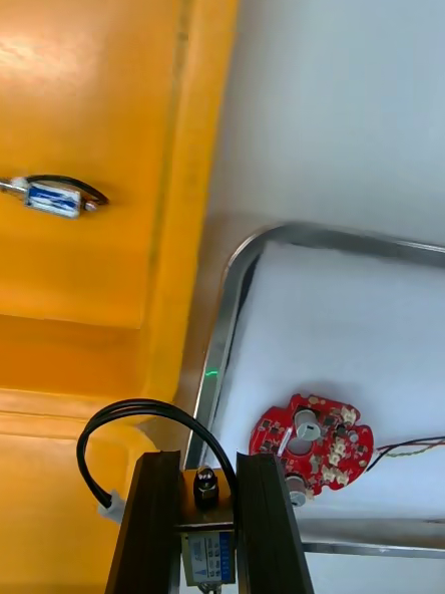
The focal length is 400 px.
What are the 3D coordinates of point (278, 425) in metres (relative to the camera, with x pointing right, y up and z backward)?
(0.041, -0.095, -0.296)

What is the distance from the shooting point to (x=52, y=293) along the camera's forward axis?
244mm

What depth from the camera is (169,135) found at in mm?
213

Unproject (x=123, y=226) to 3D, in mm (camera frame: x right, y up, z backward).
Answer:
(-59, 42, -232)

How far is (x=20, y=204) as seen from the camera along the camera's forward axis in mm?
221

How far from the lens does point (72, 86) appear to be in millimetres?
199

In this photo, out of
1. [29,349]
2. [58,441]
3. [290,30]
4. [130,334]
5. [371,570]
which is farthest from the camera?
[371,570]

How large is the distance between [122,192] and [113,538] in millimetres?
290

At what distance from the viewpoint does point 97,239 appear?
233mm

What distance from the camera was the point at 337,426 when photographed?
29.1 centimetres

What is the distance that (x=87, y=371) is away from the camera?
216 mm

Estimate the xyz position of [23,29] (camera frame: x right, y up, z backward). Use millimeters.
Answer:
(-100, 134, -187)

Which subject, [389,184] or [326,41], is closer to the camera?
[326,41]

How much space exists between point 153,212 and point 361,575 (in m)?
0.397

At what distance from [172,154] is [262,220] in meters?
0.093

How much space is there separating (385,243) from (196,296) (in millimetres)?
118

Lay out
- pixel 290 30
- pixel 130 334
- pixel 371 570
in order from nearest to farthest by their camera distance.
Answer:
pixel 290 30 → pixel 130 334 → pixel 371 570

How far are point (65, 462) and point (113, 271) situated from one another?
0.529 ft

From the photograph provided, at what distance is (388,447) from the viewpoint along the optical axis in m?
0.321

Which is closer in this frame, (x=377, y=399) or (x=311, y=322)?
(x=311, y=322)

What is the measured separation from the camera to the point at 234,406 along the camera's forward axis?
290 mm

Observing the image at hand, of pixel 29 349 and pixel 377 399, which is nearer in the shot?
pixel 29 349

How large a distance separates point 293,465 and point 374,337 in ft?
0.383
